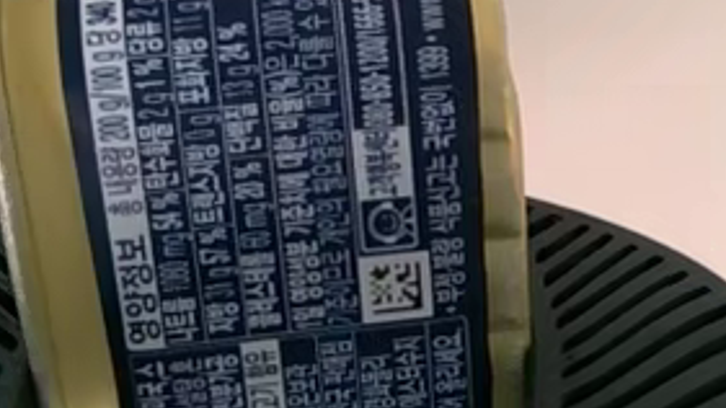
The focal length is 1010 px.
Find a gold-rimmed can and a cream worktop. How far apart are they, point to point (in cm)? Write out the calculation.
Gold-rimmed can: pixel (300, 339), depth ≈ 9.7 cm
Cream worktop: pixel (639, 1), depth ≈ 40.8 cm
Offset across the image ≈ 14.5 cm
Depth offset = 40.8 − 9.7 = 31.1 cm
Straight-line distance = √(offset across the image² + depth offset²) = √(14.5² + 31.1²) = 34.3 cm
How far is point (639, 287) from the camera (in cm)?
10.8
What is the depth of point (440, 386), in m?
0.100
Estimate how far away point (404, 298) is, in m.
0.097
